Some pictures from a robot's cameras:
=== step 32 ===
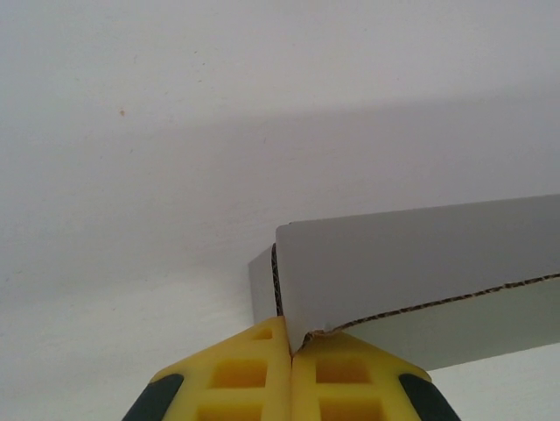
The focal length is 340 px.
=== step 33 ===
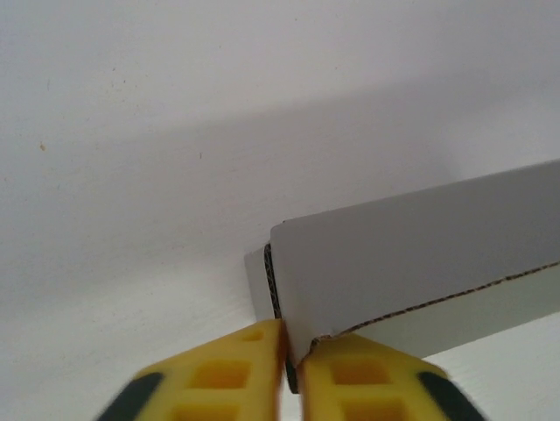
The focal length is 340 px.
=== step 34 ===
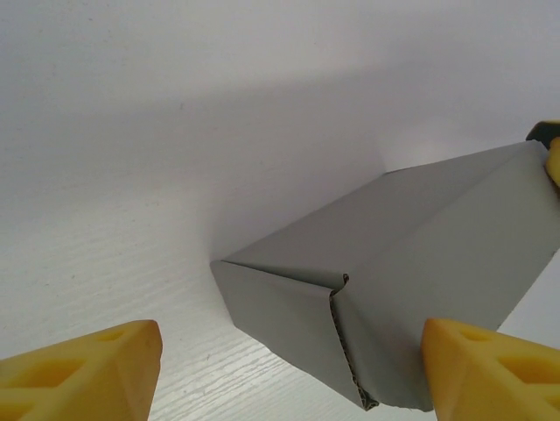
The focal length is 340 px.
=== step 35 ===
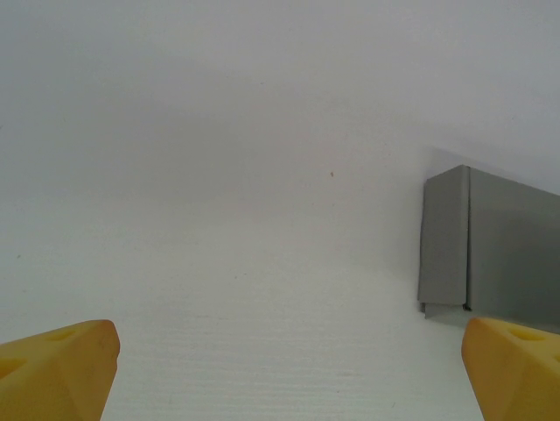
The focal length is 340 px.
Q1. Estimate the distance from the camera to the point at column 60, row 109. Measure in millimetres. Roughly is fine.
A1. Maybe 219 mm.

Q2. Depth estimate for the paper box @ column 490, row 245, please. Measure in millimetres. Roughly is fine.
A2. I'd estimate 220 mm.

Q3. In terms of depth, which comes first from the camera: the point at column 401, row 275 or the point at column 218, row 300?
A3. I'd say the point at column 218, row 300.

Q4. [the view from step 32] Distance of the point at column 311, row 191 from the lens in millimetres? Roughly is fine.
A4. It's roughly 201 mm from the lens.

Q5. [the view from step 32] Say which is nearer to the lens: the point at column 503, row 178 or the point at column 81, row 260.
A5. That's the point at column 81, row 260.

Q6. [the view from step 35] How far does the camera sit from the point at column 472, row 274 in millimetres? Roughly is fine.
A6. 212 mm.

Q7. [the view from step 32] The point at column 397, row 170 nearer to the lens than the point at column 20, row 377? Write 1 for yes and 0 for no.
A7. 0

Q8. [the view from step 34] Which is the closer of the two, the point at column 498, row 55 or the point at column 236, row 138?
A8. The point at column 236, row 138 sits closer.

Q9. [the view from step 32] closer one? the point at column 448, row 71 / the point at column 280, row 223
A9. Pretty sure it's the point at column 280, row 223.

